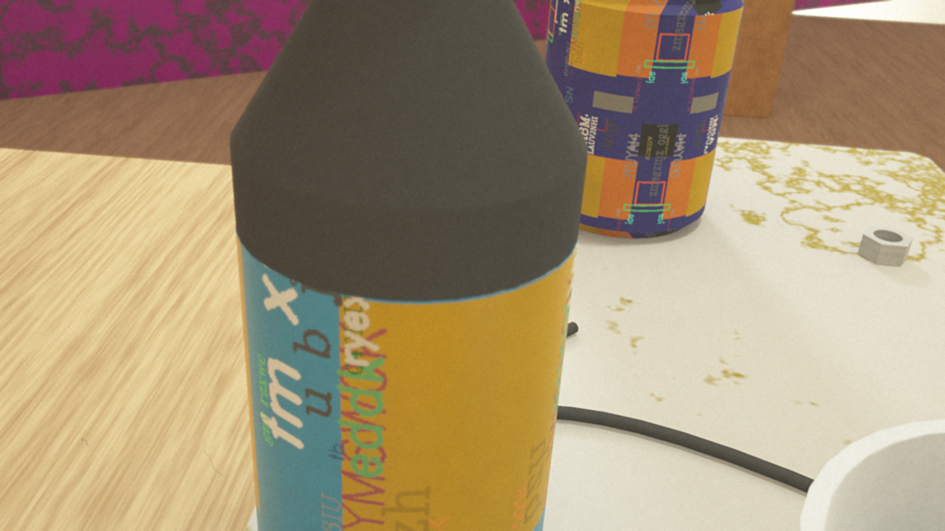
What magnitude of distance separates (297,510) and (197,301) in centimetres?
18.5

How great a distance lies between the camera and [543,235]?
6.40 inches

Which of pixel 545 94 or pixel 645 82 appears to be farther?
pixel 645 82

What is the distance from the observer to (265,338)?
17.3 centimetres

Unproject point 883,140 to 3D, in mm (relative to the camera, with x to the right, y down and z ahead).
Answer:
(1321, -402, 2951)

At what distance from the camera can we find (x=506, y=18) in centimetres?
16.0

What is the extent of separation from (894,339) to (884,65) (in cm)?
386.6

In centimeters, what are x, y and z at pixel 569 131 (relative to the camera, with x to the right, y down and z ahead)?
(1.8, -2.5, 16.9)

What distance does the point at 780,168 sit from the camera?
511 millimetres

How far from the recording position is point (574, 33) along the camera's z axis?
1.271 ft

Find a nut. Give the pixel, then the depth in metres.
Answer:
(885, 245), 0.407 metres

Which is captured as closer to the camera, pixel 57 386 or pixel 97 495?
pixel 97 495

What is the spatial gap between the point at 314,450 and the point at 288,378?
1.6 cm

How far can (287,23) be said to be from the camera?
10.556 feet

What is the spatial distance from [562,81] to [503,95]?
253mm

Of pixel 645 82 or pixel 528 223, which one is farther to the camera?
pixel 645 82

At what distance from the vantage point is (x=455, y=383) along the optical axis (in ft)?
0.546

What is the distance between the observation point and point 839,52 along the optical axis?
3.941 m
